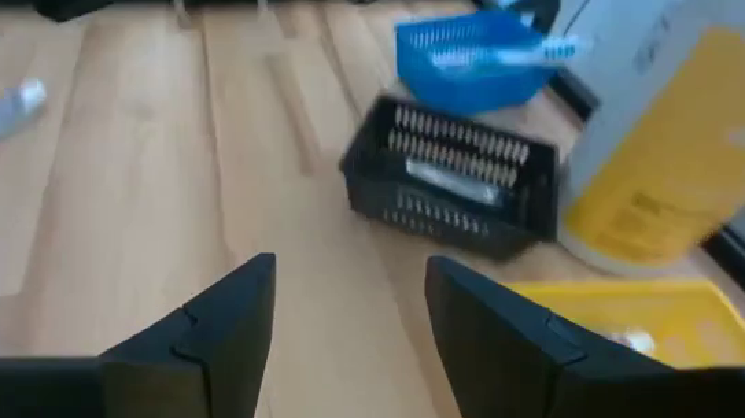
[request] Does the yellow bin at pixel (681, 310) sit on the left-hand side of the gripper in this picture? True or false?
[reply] false
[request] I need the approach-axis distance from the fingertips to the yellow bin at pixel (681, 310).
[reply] To be level with the yellow bin at pixel (681, 310), the gripper must still advance 0.146 meters.
